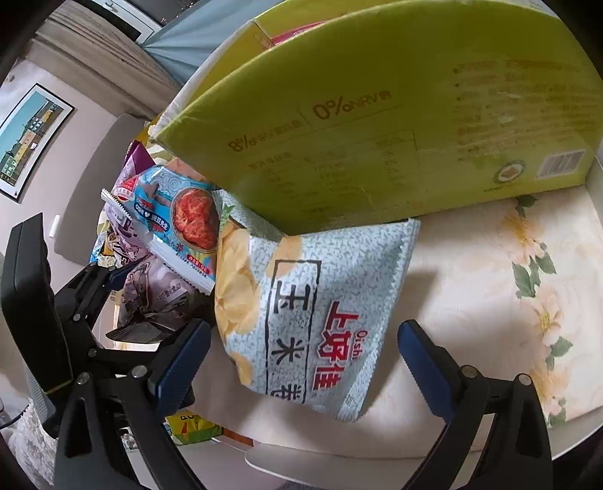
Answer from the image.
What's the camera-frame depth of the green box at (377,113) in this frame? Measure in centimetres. About 5.7cm
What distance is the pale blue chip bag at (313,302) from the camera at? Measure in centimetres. About 8.2cm
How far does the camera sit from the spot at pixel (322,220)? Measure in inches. About 4.9in
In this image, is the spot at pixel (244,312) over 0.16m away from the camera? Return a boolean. False
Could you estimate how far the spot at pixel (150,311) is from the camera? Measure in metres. About 0.121m
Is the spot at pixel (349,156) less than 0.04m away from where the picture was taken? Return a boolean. False
